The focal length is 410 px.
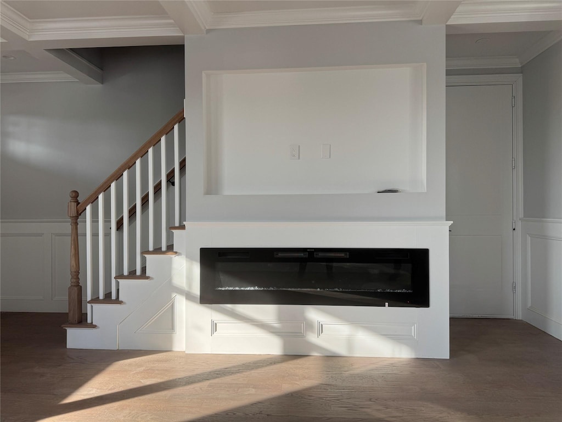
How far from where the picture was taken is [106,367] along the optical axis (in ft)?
8.90

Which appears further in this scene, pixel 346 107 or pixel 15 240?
pixel 15 240

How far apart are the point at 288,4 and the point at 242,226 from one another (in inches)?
62.0

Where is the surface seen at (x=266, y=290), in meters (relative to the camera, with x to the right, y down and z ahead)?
(-0.11, 0.58, 2.96)

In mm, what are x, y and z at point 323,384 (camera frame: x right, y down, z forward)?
(253, 1032, 2420)

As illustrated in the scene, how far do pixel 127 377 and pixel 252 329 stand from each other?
0.88 m

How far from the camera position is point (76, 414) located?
2105 millimetres

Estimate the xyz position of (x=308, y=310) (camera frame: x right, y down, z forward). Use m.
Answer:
(0.20, 0.72, 2.93)

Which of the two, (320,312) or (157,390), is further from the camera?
(320,312)

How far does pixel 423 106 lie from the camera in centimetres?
293

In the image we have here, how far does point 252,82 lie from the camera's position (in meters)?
3.17

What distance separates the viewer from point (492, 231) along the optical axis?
3.91 metres

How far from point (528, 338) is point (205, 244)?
2.69 meters

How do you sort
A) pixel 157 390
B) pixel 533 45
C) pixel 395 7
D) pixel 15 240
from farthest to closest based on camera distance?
pixel 15 240
pixel 533 45
pixel 395 7
pixel 157 390

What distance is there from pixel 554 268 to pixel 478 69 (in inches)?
75.6

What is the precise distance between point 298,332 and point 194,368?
2.48ft

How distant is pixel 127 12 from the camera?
9.59 ft

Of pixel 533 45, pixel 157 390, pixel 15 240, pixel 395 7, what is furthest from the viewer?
pixel 15 240

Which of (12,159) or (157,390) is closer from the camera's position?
(157,390)

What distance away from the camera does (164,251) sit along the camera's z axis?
3078 mm

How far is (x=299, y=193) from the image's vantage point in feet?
10.4

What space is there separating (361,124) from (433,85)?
56cm

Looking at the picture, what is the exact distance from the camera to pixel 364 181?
122 inches
